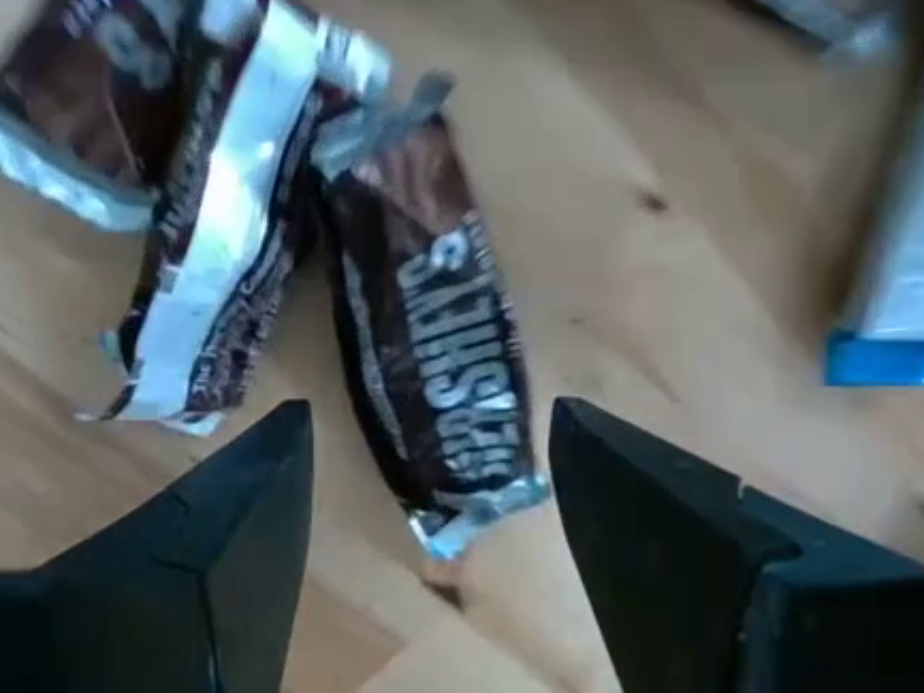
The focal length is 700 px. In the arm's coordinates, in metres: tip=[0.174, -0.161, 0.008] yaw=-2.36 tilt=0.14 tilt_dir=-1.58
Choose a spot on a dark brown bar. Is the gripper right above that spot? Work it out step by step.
Dark brown bar: pixel (438, 361)
Spot straight below the gripper: (434, 403)
Error right in the image ≈ -0.001 m
Error up in the image ≈ 0.008 m
Image right, in the arm's axes = (cos(yaw), sin(yaw)) = (cos(-2.36), sin(-2.36)) = (-0.710, -0.704)
Image up, in the arm's axes = (-sin(yaw), cos(yaw)) = (0.704, -0.710)
Move = error right · image right + error up · image up = -0.001 · (-0.710, -0.704) + 0.008 · (0.704, -0.710) = (0.006, -0.005) m
Goal = tip + move = (0.174, -0.161) + (0.006, -0.005) = (0.180, -0.166) m
Length of the move = √(0.006² + (-0.005)²) = 0.008 m
Lined up (within 0.02 m)? 0.008 < 0.02, so yes
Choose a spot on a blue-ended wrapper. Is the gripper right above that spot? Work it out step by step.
Blue-ended wrapper: pixel (918, 276)
Spot straight below the gripper: (434, 403)
Error right in the image ≈ 0.090 m
Error up in the image ≈ 0.019 m
Image right, in the arm's axes = (cos(yaw), sin(yaw)) = (cos(-2.36), sin(-2.36)) = (-0.710, -0.704)
Image up, in the arm's axes = (-sin(yaw), cos(yaw)) = (0.704, -0.710)
Move = error right · image right + error up · image up = 0.090 · (-0.710, -0.704) + 0.019 · (0.704, -0.710) = (-0.051, -0.077) m
Goal = tip + move = (0.174, -0.161) + (-0.051, -0.077) = (0.123, -0.238) m
Length of the move = √((-0.051)² + (-0.077)²) = 0.092 m
Lined up (within 0.02 m)? 0.092 ≥ 0.02, so no
